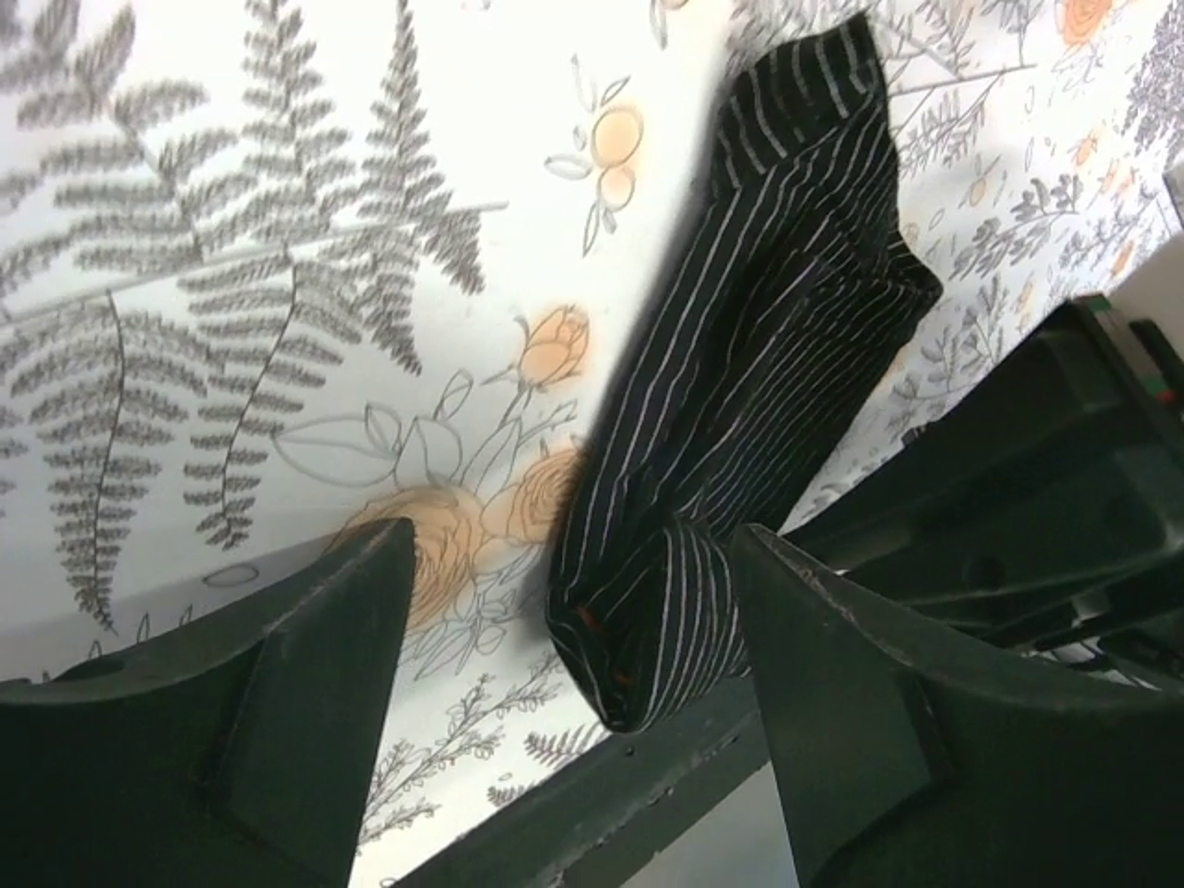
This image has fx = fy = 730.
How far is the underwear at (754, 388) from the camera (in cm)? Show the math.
Physical span: about 16.6 cm
Opposite edges: (618, 731), (881, 69)
Span in the image = sqrt((881 - 618)^2 + (731 - 69)^2) = 712 px
Depth = focal length * physical span / span in the image = 730 * 16.6 / 712 = 17.0 cm
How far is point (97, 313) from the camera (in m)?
0.10
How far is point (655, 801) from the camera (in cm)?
30.7
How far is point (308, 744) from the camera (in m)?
0.09
